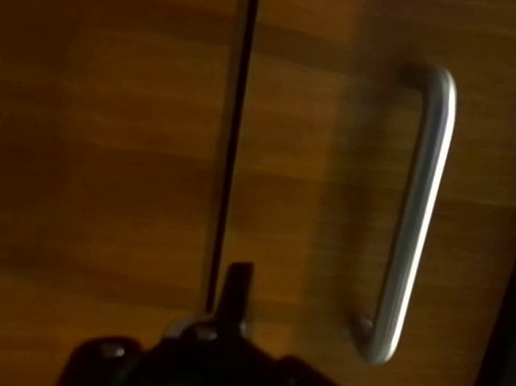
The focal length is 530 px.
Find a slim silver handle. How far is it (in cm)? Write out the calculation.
Pixel: (376, 334)
Edges: (375, 364), (436, 66)
Size in the image = sqrt((436 - 375)^2 + (364 - 66)^2) = 304 px
Actual size ≈ 9.9 cm
Distance from the camera = focal length * actual size / size in the image = 530 * 9.9 / 304 = 17.3 cm
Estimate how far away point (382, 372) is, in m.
0.219
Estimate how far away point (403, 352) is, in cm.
21.7
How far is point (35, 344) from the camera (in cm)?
19.6
